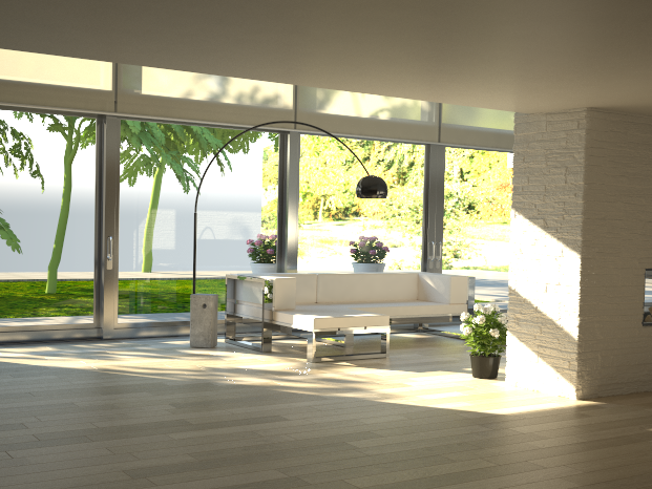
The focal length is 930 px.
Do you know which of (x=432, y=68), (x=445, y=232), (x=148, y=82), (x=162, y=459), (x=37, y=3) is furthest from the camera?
(x=445, y=232)

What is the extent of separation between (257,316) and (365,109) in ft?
9.34

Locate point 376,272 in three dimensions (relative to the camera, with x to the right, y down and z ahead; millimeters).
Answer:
(523, 289, 9622)

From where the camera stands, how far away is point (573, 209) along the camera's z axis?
620 cm

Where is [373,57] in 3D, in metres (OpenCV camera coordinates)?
(0.23, -0.91, 4.56)

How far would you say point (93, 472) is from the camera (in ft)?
13.7

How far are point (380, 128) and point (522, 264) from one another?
388 cm

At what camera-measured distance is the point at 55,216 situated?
28.1 feet

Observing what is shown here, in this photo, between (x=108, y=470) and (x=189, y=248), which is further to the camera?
(x=189, y=248)

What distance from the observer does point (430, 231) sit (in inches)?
416

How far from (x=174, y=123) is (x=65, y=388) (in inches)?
139

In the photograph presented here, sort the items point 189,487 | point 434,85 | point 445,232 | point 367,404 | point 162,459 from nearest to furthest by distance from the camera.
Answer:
point 189,487, point 162,459, point 434,85, point 367,404, point 445,232

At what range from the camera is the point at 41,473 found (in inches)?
163

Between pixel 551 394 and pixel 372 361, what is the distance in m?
1.83

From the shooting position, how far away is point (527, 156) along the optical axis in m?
6.57

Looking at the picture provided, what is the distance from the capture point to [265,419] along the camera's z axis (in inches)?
211

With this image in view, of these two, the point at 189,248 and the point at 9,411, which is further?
the point at 189,248

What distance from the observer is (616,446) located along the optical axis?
4.83 meters

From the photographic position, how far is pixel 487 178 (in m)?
11.0

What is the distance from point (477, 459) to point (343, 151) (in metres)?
5.84

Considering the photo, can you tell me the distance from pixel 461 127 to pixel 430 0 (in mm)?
7452

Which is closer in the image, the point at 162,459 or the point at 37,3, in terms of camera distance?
the point at 37,3

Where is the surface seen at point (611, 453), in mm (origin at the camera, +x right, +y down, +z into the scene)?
(1459, 1070, 4674)
